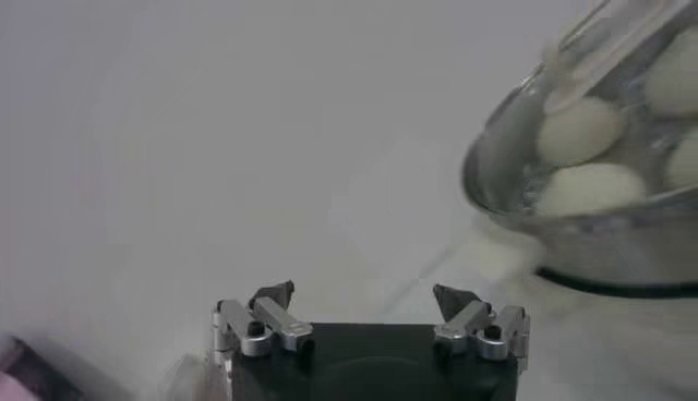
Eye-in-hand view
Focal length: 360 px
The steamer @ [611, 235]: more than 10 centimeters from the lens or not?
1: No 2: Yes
2
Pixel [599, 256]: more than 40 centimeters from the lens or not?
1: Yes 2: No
2
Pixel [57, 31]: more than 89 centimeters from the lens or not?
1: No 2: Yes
1
